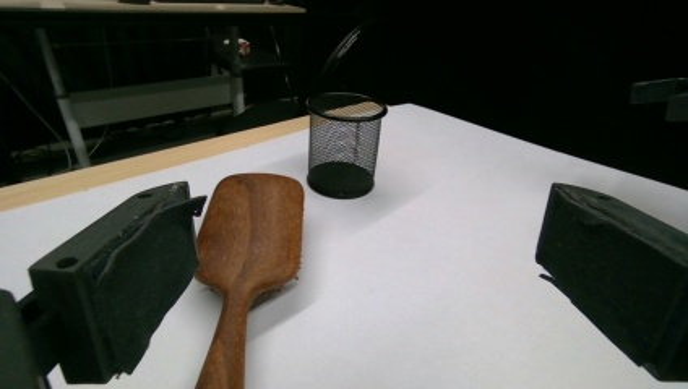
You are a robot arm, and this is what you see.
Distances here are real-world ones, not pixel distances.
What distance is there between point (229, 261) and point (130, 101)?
1.578 meters
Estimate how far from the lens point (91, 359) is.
About 0.061 meters.
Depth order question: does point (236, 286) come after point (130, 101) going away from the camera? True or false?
False.
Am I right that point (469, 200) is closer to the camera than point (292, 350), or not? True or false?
False.
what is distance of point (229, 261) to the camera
It's about 0.255 meters away.
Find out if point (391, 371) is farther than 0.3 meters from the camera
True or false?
False.
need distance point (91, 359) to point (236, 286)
Best guess: 0.186 meters.
